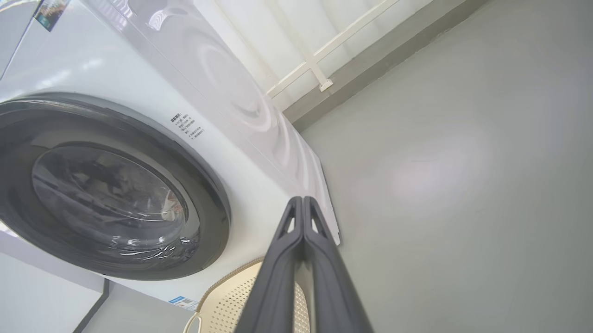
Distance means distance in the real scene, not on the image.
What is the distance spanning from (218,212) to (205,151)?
5.32 inches

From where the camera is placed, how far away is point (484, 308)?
1.210ft

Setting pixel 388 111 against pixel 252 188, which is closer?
pixel 252 188

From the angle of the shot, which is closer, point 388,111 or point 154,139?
point 154,139

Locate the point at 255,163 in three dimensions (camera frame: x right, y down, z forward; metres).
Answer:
(-0.077, -0.041, 0.444)

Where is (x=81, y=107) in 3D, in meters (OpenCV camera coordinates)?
(-0.325, -0.118, 0.335)

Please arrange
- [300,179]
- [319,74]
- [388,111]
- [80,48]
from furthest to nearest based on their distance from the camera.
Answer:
[319,74] → [388,111] → [300,179] → [80,48]

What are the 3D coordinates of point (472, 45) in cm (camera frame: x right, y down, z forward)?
(69.0, -54.3, 84.8)

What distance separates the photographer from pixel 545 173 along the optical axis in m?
0.434

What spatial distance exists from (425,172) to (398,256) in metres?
0.255

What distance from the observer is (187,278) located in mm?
675

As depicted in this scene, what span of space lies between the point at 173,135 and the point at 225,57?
0.334m

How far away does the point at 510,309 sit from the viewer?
347mm

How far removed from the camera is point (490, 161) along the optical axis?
52.8 cm

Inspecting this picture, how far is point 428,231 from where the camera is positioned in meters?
0.518

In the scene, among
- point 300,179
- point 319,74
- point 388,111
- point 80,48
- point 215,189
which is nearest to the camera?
point 80,48

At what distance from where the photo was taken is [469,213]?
19.11 inches

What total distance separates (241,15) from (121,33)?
1.083 meters

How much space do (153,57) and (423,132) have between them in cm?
74.4

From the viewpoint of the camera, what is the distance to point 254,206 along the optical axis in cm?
51.1

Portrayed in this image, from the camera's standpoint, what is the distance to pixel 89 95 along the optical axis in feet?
1.125

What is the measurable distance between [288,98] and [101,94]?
1.185m

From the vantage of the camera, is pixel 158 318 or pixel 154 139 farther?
pixel 158 318
